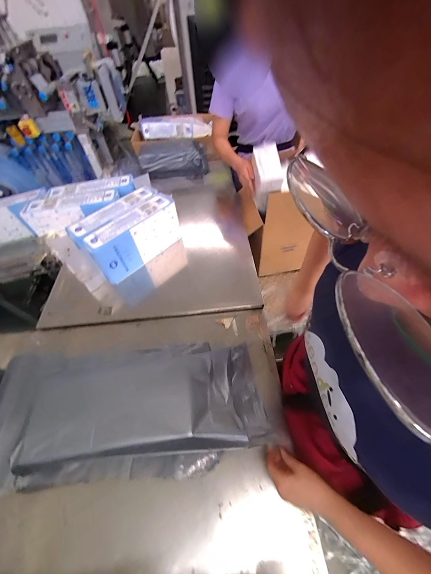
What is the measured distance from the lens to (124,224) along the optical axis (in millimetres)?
756

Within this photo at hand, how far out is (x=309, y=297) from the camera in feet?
2.095

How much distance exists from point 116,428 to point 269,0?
1.233m

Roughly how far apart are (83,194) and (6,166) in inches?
36.23

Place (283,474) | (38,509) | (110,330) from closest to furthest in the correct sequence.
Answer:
(283,474), (38,509), (110,330)

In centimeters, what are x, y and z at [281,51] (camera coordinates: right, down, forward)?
(23.1, -82.0, 83.1)

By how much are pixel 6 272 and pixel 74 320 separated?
0.398 metres

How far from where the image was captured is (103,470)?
0.440 metres

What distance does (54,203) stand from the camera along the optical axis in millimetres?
813

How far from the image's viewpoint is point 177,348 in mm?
619

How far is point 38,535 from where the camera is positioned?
1.353ft

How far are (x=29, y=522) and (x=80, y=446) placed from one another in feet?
0.642

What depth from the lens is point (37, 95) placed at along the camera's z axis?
1105mm

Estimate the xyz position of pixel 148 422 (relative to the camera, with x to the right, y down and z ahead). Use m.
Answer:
(-0.130, 0.263, 0.445)

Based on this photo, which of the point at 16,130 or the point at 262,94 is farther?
the point at 16,130

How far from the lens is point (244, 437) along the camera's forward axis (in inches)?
17.18

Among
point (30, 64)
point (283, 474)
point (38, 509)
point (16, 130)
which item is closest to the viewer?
point (283, 474)

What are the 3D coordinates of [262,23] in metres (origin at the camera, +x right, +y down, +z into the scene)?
(0.151, -0.843, 0.766)

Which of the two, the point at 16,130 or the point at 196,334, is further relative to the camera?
the point at 16,130

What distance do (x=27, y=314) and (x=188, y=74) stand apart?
1.911 metres

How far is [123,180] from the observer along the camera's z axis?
0.908 metres

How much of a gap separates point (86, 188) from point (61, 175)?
2.807ft

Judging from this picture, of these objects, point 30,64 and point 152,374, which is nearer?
point 152,374
